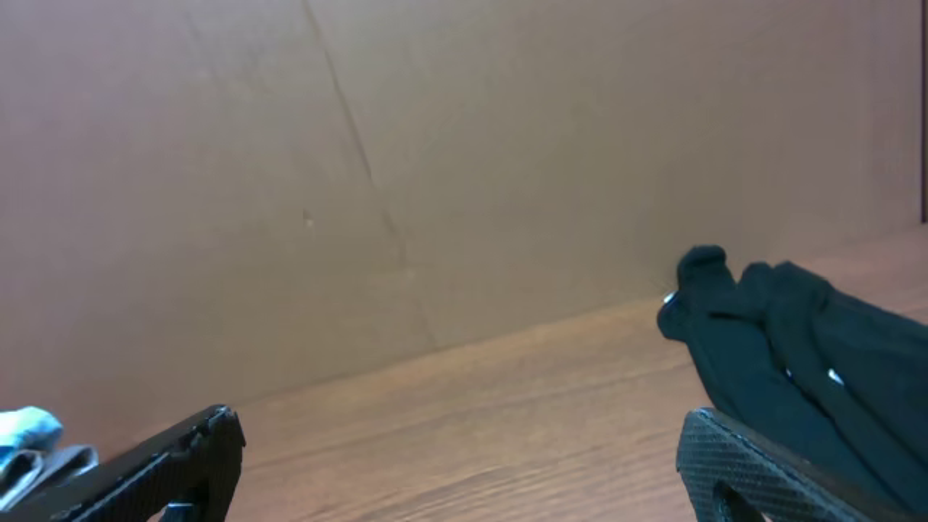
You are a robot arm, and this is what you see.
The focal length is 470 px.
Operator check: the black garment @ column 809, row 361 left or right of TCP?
right
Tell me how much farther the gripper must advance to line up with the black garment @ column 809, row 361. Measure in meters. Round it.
about 0.25 meters
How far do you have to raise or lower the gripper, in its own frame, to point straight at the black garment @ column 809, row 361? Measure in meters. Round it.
down by 0.17 meters
